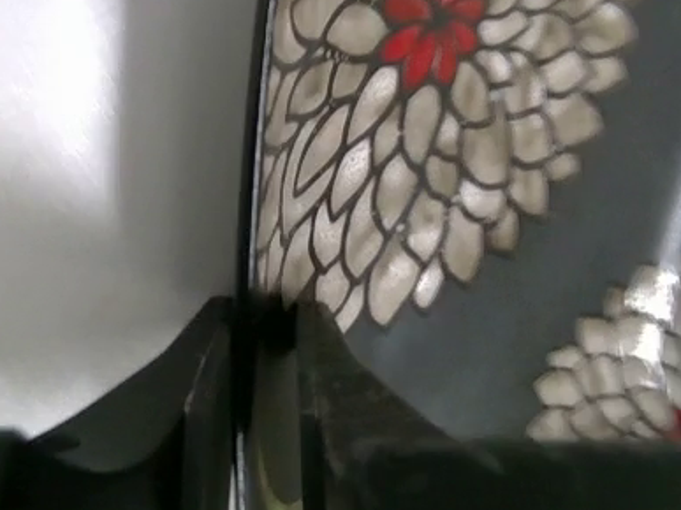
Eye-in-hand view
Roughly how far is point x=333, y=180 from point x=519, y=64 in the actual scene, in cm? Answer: 5.5cm.
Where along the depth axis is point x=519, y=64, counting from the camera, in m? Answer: 0.163m.
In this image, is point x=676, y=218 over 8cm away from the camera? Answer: Yep.
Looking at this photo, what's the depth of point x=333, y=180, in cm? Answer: 14.6cm.
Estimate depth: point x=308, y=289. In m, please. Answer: 0.149m.
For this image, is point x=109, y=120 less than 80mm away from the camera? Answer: Nope.
